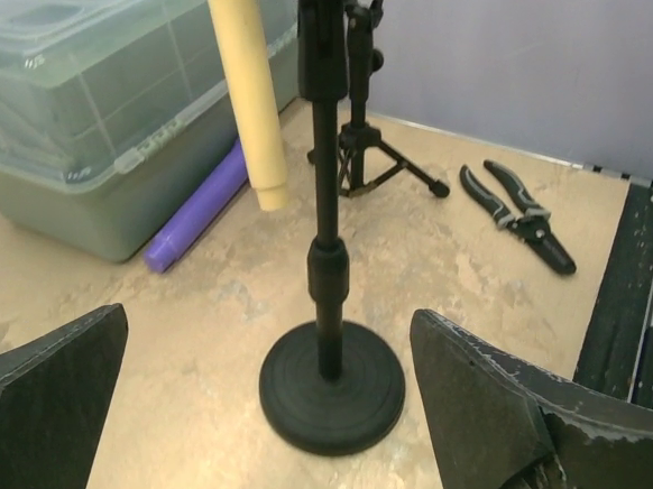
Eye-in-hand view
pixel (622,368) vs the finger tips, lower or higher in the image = lower
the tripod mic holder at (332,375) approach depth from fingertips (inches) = 3.1
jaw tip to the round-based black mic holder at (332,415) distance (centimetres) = 21.8
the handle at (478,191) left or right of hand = right
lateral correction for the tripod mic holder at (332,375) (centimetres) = 3.7 right
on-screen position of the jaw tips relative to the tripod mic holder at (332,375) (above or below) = above
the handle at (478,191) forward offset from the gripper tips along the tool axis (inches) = 11.7
